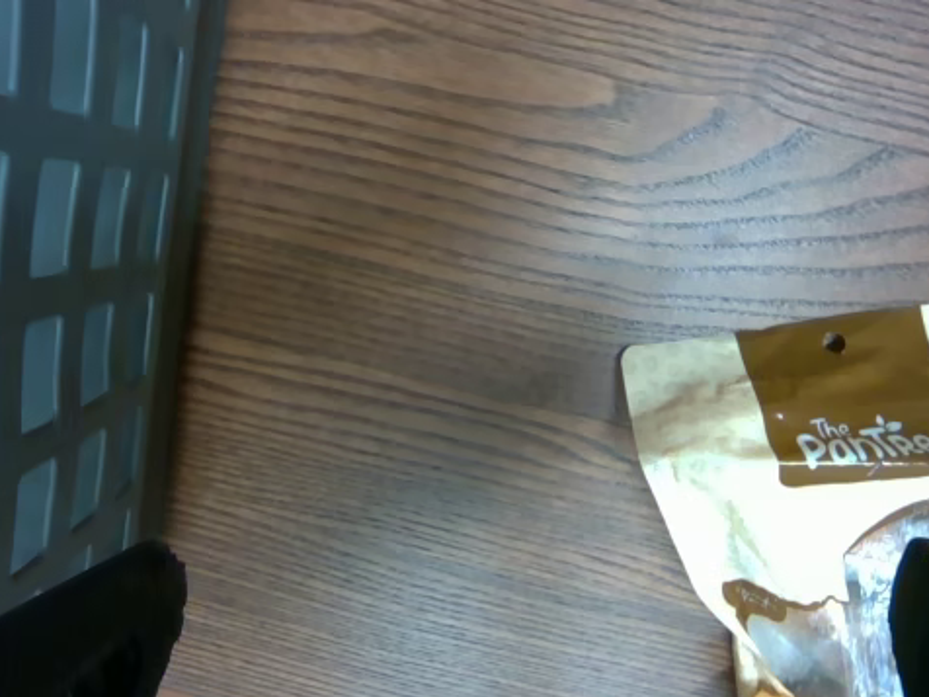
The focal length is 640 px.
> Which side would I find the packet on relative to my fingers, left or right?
Right
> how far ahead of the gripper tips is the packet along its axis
11.0cm
